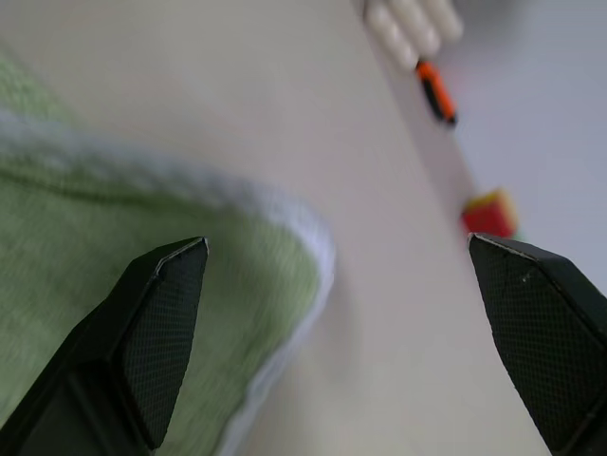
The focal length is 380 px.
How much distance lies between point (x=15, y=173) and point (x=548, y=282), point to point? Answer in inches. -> 4.5 in
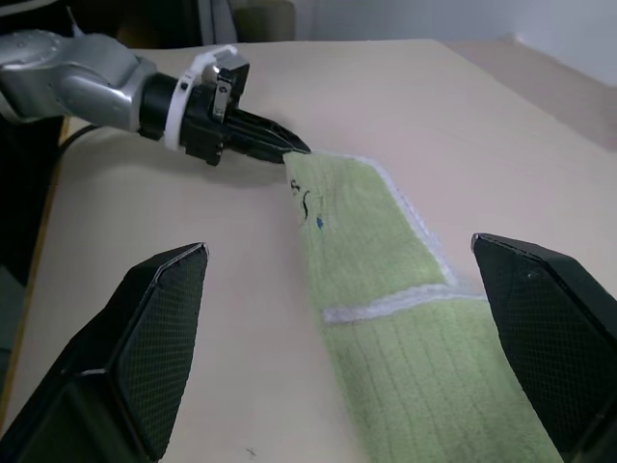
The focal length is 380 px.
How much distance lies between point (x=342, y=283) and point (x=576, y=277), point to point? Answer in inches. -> 8.0 in
